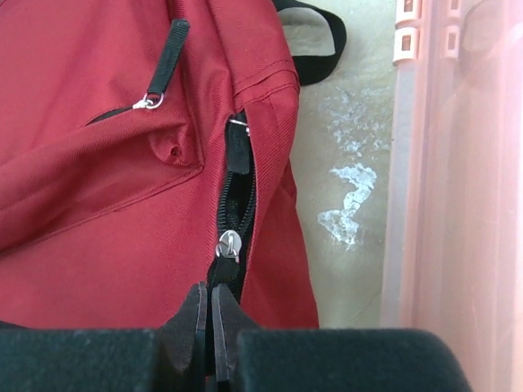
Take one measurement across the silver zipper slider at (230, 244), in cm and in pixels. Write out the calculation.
Physical span ~ 1.4 cm
Edge pixels: (226, 258), (235, 231)
Span in pixels = sqrt((235 - 226)**2 + (258 - 231)**2) = 28 px
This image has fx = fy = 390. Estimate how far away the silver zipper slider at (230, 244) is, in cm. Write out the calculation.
Depth = focal length * physical span / span in pixels = 390 * 1.4 / 28 = 19.5 cm
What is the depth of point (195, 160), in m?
0.23
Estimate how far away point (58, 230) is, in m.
0.27
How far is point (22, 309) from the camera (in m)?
0.26
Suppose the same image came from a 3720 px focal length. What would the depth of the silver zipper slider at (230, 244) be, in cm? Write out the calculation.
Depth = focal length * physical span / span in pixels = 3720 * 1.4 / 28 = 186.0 cm
